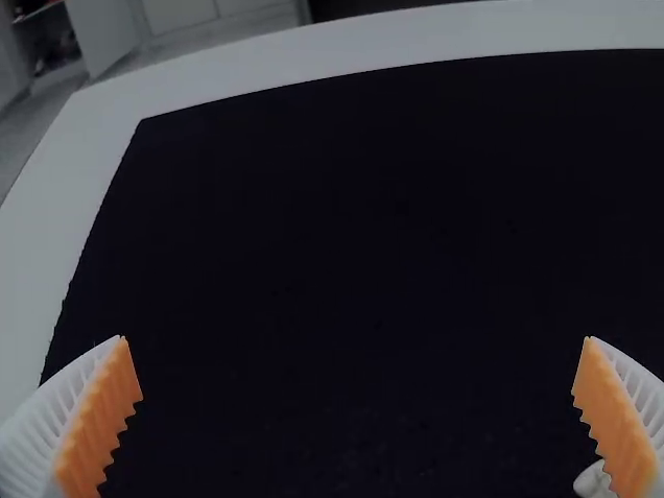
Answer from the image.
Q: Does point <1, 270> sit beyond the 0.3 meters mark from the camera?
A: Yes
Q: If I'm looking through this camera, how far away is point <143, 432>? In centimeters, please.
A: About 33.7 centimeters
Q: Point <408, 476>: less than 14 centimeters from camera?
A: No
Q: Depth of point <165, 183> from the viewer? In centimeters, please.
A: About 55.1 centimeters
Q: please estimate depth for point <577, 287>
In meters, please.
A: About 0.358 meters
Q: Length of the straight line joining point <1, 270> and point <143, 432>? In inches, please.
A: About 13.0 inches
